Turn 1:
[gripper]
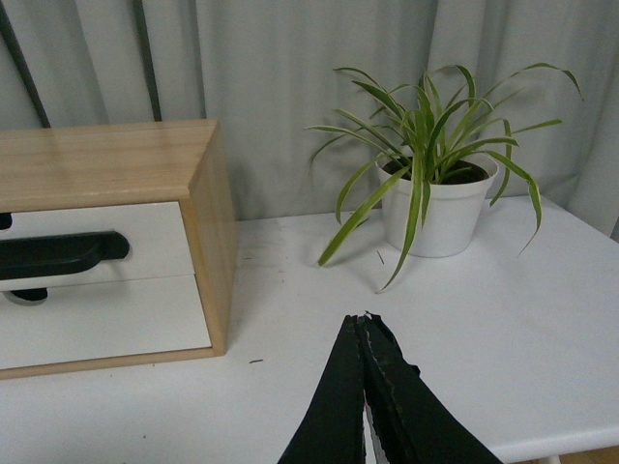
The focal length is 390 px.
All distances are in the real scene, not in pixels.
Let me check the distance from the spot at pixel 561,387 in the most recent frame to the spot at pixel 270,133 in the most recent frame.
Around 0.516m.

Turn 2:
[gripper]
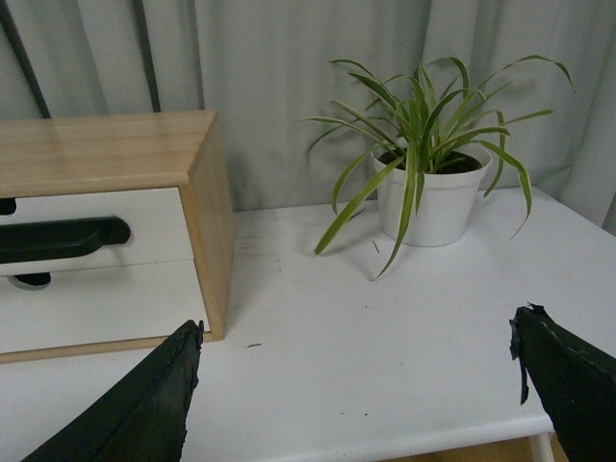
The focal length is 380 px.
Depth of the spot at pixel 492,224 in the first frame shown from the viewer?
0.679m from the camera.

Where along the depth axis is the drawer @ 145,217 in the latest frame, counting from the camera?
0.353m from the camera.

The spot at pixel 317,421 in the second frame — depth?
Around 0.359m.

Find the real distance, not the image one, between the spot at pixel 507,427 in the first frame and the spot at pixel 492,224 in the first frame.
0.406m or so.

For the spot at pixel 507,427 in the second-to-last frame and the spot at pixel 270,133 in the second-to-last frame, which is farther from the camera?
The spot at pixel 270,133 in the second-to-last frame is the farther one.

